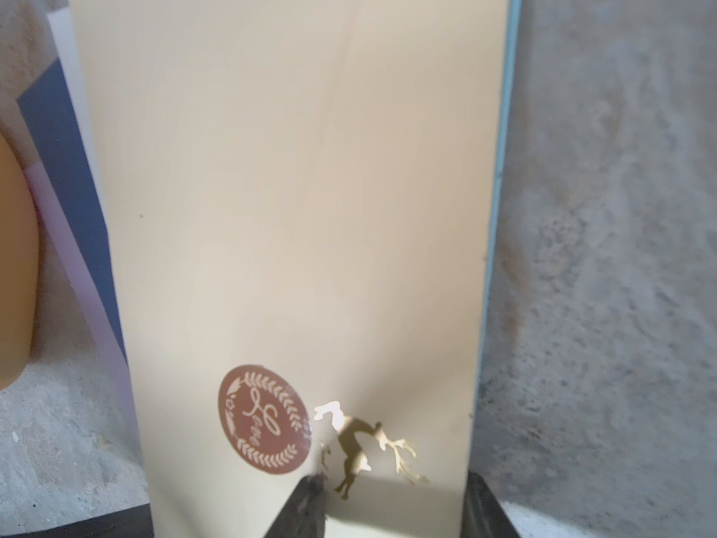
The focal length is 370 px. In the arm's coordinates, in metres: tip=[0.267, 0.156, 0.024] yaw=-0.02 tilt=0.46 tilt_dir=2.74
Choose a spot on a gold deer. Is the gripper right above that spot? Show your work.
Gold deer: pixel (361, 443)
Spot straight below the gripper: (389, 489)
Error right in the image: about -0.007 m
Error up in the image: about 0.013 m
Image right, in the arm's axes = (cos(yaw), sin(yaw)) = (cos(-0.02), sin(-0.02)) = (1.000, -0.020)
Image up, in the arm's axes = (-sin(yaw), cos(yaw)) = (0.020, 1.000)
Move = error right * image right + error up * image up = -0.007 * (1.000, -0.020) + 0.013 * (0.020, 1.000) = (-0.007, 0.013) m
Target = tip + move = (0.267, 0.156) + (-0.007, 0.013) = (0.260, 0.169) m
Distance to move = sqrt((-0.007)^2 + 0.013^2) = 0.015 m
Lined up (within 0.02 m)? 0.015 < 0.02, so yes
